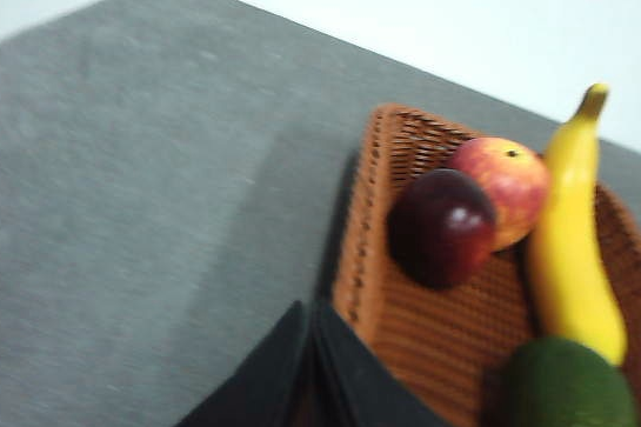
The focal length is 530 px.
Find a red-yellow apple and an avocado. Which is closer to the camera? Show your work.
Red-yellow apple: at (505, 180), depth ≈ 33.5 cm
Avocado: at (567, 405), depth ≈ 21.4 cm
Compare the depths: 21.4 < 33.5
Closer: avocado
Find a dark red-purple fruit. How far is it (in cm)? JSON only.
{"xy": [445, 225], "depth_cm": 29.5}
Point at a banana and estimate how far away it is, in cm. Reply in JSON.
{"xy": [572, 245], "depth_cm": 33.4}
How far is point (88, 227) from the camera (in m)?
0.28
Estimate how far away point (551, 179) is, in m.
0.36
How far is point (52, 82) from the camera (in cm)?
38.5
